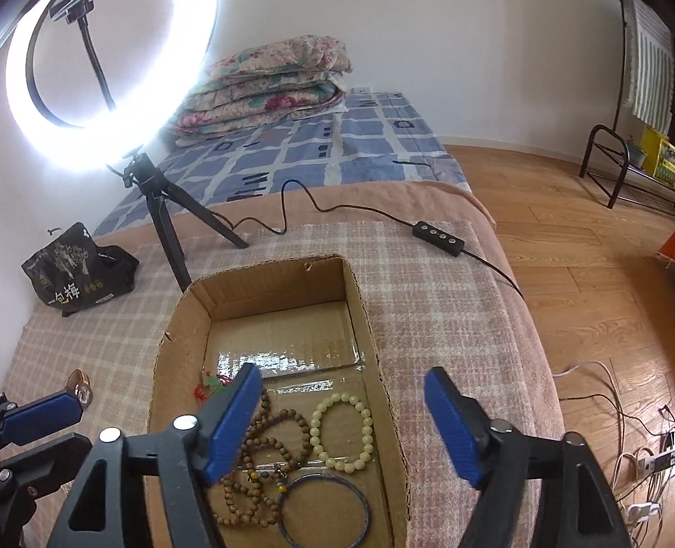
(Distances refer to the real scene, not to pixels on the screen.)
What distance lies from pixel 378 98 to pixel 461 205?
94.6 cm

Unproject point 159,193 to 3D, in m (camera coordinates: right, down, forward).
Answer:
(-0.196, -0.092, 0.256)

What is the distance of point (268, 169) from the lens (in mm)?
609

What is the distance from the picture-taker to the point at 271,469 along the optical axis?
17.7 centimetres

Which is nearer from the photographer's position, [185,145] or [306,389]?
[306,389]

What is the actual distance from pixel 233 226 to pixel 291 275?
0.217 metres

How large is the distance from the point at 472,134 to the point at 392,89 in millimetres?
512

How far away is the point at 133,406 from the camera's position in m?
0.227

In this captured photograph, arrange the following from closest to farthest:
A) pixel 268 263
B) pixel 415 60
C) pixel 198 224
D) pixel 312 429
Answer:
1. pixel 312 429
2. pixel 268 263
3. pixel 198 224
4. pixel 415 60

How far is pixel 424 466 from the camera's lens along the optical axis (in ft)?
0.558

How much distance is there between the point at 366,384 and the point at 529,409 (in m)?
0.149

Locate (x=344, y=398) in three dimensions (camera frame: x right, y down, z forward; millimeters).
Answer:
(5, 101, 214)

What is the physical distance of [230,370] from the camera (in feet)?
0.799

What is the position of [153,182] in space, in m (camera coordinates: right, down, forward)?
(-0.198, -0.102, 0.245)

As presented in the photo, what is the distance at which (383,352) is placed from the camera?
0.804 ft

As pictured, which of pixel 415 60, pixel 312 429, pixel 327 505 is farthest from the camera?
pixel 415 60

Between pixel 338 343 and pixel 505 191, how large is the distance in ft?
3.681

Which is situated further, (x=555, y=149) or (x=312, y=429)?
(x=555, y=149)

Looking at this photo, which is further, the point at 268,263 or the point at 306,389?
the point at 268,263

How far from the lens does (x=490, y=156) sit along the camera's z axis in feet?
4.116

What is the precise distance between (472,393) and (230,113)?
3.584 feet

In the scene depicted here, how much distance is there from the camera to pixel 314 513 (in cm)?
15.0

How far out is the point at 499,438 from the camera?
2.32 inches
